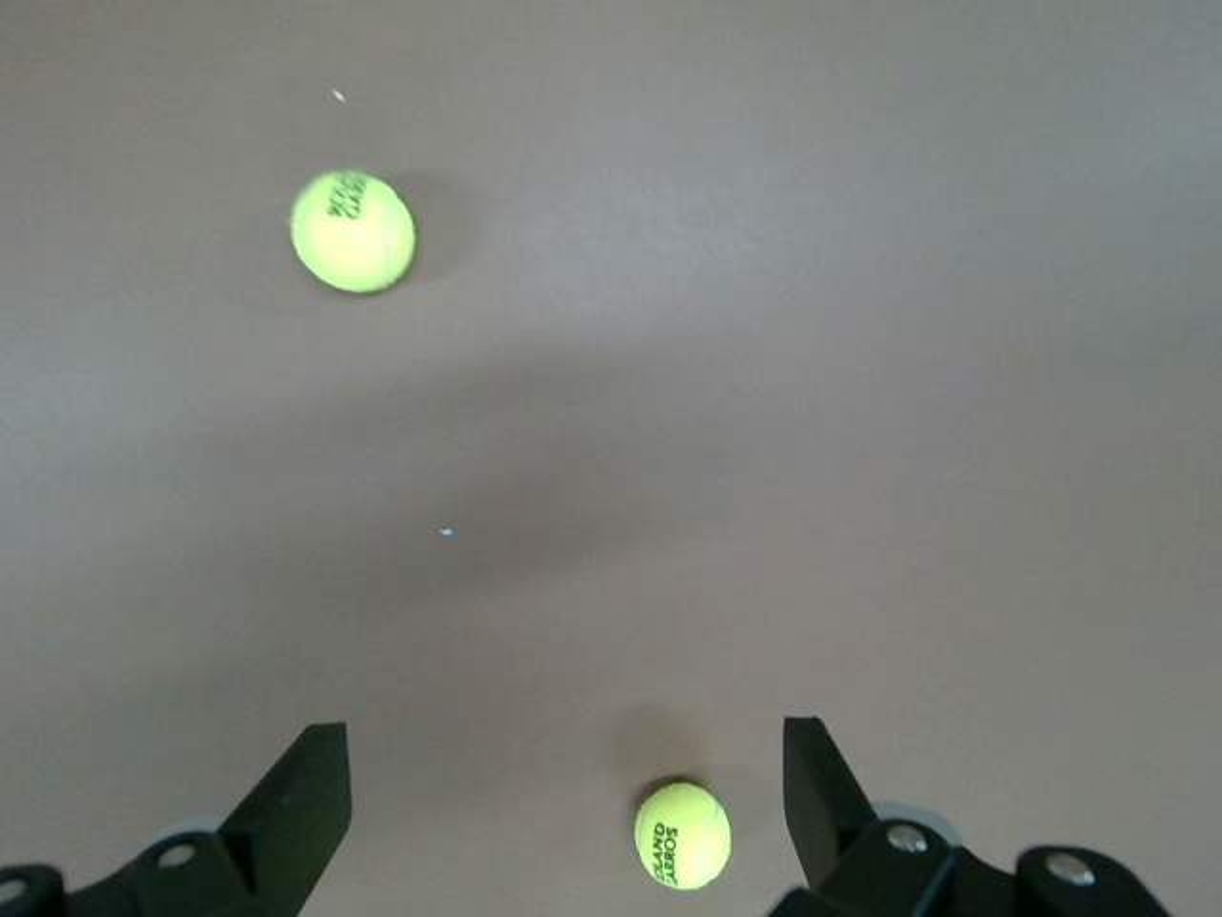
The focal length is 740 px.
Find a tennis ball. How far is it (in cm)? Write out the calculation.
Position in the image: (354, 234)
Opposite edges: (313, 273), (394, 192)
Apparent size = sqrt((394 - 313)**2 + (273 - 192)**2) = 115 px
Real size ~ 6.7 cm
Distance from the camera = focal length * real size / apparent size = 740 * 6.7 / 115 = 43.1 cm
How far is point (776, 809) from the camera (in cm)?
57.2
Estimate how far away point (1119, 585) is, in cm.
55.0
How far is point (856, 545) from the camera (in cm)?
53.1
